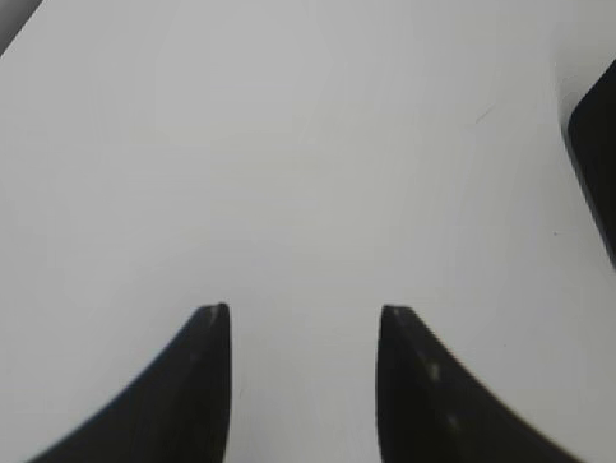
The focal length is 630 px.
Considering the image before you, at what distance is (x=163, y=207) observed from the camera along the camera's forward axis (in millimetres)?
414

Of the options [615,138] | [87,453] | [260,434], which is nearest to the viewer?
[87,453]

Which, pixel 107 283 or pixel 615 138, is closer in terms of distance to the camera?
pixel 107 283

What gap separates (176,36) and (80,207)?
19.2cm

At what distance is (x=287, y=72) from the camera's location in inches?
19.99

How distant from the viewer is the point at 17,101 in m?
0.456

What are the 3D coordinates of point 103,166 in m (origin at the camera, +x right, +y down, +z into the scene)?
(-0.141, -0.045, 0.428)

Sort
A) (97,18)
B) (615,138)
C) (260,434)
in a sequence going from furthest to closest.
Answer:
(97,18) > (615,138) > (260,434)

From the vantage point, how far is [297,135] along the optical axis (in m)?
0.465

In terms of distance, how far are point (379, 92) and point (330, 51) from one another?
62 millimetres

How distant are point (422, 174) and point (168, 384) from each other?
388mm

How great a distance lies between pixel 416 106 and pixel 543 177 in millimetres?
111

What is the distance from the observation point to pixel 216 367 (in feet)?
0.332

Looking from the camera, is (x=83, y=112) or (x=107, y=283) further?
(x=83, y=112)

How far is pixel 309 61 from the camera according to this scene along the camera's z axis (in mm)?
519

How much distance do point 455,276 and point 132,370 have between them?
8.09 inches

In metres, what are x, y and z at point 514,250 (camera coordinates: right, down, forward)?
(0.138, 0.012, 0.426)

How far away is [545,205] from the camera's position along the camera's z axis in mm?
453

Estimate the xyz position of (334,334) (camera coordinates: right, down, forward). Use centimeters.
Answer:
(1.6, 6.0, 37.5)

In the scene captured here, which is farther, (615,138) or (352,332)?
(615,138)

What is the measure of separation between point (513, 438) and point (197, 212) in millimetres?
351

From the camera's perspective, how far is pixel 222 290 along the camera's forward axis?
0.383m

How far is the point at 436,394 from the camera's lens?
88 mm
